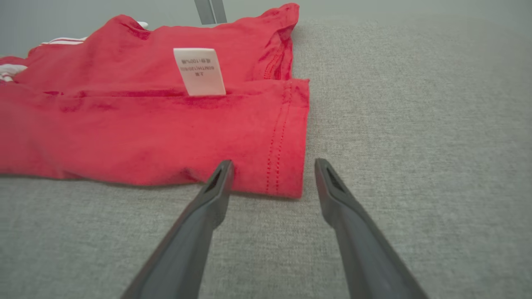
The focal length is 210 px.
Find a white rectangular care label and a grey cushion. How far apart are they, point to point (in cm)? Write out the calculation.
White rectangular care label: at (196, 59), depth ≈ 12.4 cm
Grey cushion: at (420, 118), depth ≈ 14.1 cm
Gap across the image ≈ 15.3 cm
Depth gap = 14.1 - 12.4 = 1.7 cm
Distance = √(gap across the image² + depth gap²) = √(15.3² + 1.7²) = 15.4 cm
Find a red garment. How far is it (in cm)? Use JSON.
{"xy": [104, 121], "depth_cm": 14.9}
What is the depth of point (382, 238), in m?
0.06
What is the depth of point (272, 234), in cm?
10.4
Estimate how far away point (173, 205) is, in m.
0.12
